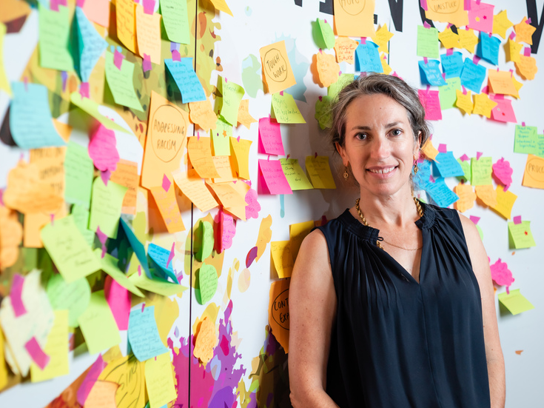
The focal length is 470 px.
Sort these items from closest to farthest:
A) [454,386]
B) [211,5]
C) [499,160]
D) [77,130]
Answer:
[77,130] < [211,5] < [454,386] < [499,160]

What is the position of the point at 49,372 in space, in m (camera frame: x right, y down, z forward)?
(-0.33, 0.25, 0.70)

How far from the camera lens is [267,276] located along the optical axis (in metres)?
1.23

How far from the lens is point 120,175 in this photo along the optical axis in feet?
2.71

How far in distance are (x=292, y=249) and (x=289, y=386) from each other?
40cm

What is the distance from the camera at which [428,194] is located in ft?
4.93

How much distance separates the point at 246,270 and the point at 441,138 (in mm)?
809

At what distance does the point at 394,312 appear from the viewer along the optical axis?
1.17m

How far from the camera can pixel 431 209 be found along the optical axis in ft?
4.50

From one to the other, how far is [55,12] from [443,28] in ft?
4.05

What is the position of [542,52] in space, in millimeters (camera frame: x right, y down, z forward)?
(949, -529, 1640)

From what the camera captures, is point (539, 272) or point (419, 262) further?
point (539, 272)

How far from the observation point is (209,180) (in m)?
1.04

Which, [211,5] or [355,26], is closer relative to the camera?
[211,5]

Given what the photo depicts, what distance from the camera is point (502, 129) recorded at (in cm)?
161

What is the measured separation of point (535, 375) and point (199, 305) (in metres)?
1.30

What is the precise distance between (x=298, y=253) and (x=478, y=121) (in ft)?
2.67

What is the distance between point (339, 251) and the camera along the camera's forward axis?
1229 millimetres

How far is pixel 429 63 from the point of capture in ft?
4.90

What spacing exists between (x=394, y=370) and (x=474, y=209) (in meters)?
0.69

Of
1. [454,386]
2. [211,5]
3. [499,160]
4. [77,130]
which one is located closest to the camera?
[77,130]

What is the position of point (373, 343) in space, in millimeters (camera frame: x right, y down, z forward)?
(249, 341, 1151)
